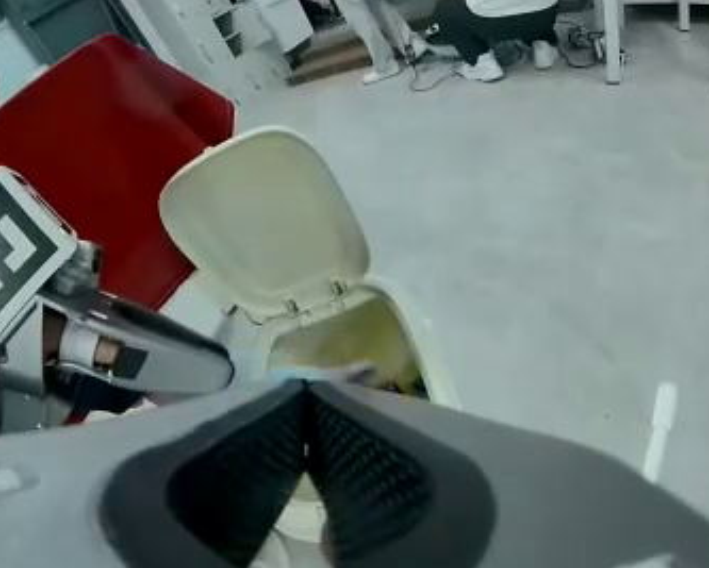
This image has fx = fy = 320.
[request] Say the depth of pixel column 469, row 141. Give it in millimeters.
[reply] The range from the camera to pixel column 469, row 141 is 1161 millimetres.
[request] between pixel column 22, row 56 and the bin at column 348, row 326 which is further from camera
[reply] In terms of distance to the camera, between pixel column 22, row 56 and the bin at column 348, row 326 the larger belongs to pixel column 22, row 56.
[request] Need the farther of pixel column 216, row 373 and pixel column 335, row 324 from the camera.
[reply] Of the pair pixel column 216, row 373 and pixel column 335, row 324, the one farther out is pixel column 335, row 324.
[request] Of pixel column 463, row 111 and pixel column 522, row 366, which lies nearer to the camera?
[reply] Between pixel column 522, row 366 and pixel column 463, row 111, the nearer to the camera turns out to be pixel column 522, row 366.
[request] I want to know how far pixel column 339, row 22 is from the camera. Give it in millimeters.
[reply] The distance from the camera to pixel column 339, row 22 is 2763 millimetres.
[request] Checking: how far is the bin at column 348, row 326 from pixel column 22, row 56 in millimeters?
[reply] A straight line from the bin at column 348, row 326 to pixel column 22, row 56 would be 3396 millimetres long.
